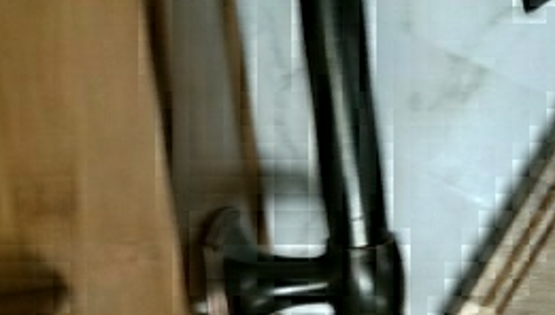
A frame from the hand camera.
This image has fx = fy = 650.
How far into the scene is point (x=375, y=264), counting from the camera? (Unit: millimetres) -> approximately 218 millimeters
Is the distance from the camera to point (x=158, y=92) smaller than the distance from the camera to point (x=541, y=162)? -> yes
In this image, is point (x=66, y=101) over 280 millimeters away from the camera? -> no
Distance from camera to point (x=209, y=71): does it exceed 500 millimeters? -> no
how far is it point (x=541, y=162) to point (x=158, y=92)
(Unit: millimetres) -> approximately 170 millimeters
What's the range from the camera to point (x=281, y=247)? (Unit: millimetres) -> approximately 308 millimeters
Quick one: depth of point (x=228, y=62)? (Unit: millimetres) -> approximately 272 millimeters
